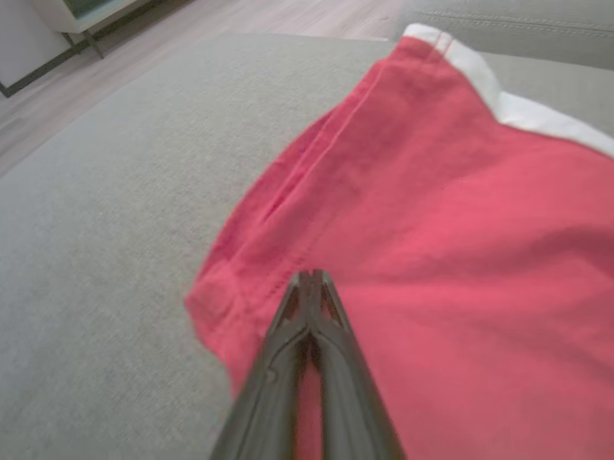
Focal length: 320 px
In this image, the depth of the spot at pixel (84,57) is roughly 182.1cm.
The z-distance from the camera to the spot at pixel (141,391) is 14.5cm.
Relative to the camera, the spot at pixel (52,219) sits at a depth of 25.4cm.
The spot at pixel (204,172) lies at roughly 23.1cm from the camera.
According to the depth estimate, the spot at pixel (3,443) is 15.7cm from the camera.
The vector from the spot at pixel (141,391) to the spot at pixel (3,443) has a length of 9.8cm.
